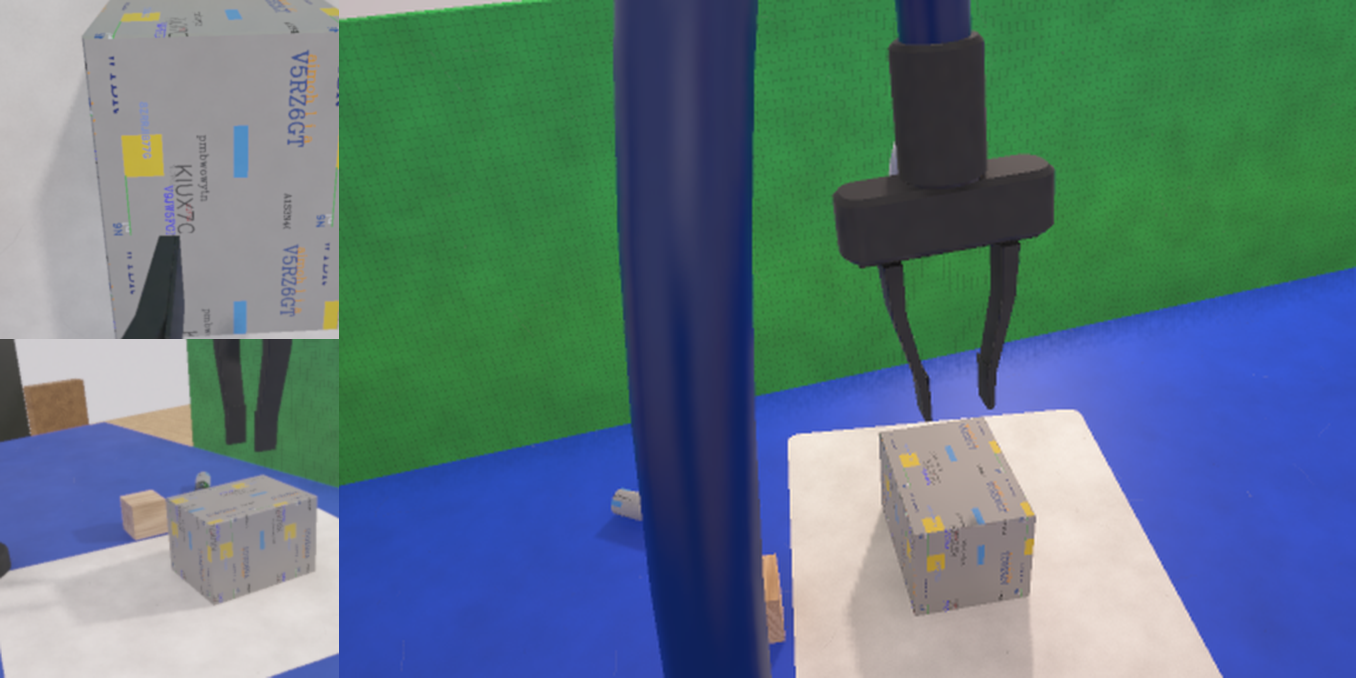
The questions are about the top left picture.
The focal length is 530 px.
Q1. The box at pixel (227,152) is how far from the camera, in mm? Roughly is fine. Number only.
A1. 167

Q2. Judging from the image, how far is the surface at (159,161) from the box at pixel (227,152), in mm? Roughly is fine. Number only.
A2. 22

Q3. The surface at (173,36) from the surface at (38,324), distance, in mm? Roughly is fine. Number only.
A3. 204

